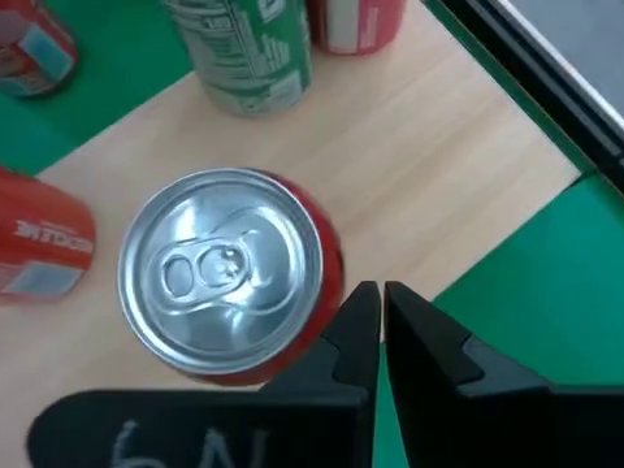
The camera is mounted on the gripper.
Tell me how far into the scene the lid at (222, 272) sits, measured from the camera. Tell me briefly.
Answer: The camera is 12.0 centimetres from the lid at (222, 272).
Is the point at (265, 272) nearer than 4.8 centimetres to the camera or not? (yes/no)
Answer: No
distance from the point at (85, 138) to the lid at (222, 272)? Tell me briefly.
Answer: Estimated: 24.4 centimetres.
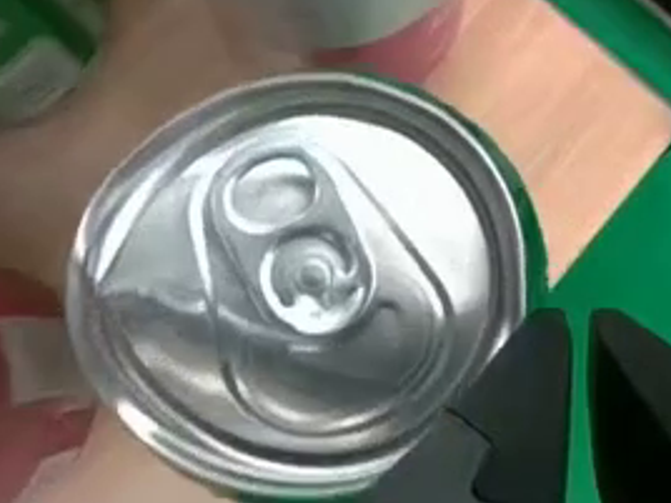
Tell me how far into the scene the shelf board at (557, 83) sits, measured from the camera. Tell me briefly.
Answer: The camera is 22.7 centimetres from the shelf board at (557, 83).
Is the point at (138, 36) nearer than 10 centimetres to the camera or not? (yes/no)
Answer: No
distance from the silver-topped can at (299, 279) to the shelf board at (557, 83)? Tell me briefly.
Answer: Estimated: 14.1 centimetres.
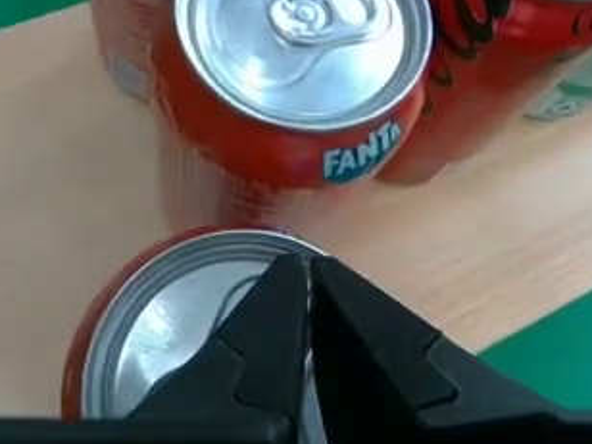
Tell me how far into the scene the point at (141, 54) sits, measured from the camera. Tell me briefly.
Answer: The camera is 20.5 centimetres from the point at (141, 54).
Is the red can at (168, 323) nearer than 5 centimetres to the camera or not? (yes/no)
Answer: No
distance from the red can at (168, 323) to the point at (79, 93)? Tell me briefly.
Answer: Estimated: 15.7 centimetres.
